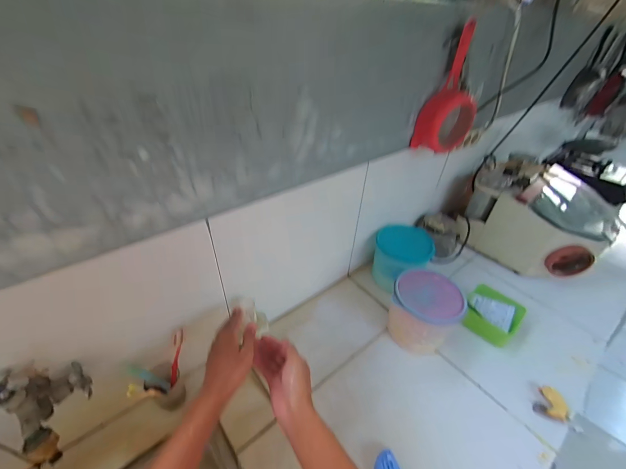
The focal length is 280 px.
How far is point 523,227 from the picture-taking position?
2.902 ft

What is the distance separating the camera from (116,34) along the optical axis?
0.296 metres

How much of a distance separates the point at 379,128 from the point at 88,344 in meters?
0.717

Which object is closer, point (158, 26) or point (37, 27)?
point (37, 27)

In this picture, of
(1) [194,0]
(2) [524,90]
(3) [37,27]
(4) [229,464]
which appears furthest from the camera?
(2) [524,90]

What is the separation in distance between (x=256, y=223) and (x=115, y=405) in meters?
0.470

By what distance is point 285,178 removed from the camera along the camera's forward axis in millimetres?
530

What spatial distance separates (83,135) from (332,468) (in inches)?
19.76

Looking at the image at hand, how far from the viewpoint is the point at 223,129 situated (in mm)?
417

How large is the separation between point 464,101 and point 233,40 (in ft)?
1.945

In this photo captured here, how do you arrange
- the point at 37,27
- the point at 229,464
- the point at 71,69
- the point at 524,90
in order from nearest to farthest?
the point at 37,27
the point at 71,69
the point at 229,464
the point at 524,90

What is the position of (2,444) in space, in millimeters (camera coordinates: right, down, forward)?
(-500, 339, 456)

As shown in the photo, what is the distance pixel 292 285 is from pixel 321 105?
1.373 feet

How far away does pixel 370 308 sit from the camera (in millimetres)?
807

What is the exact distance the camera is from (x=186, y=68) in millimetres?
352

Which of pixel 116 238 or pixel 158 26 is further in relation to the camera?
pixel 116 238

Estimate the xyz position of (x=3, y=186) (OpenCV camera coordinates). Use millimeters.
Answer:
(-331, -52, 303)

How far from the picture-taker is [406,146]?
740mm

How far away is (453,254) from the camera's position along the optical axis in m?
1.014

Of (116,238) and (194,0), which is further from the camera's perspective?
(116,238)

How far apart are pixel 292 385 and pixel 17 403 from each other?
1.246 feet

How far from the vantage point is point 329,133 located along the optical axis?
54.8 cm

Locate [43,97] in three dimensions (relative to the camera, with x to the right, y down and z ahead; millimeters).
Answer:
(-274, -140, 288)
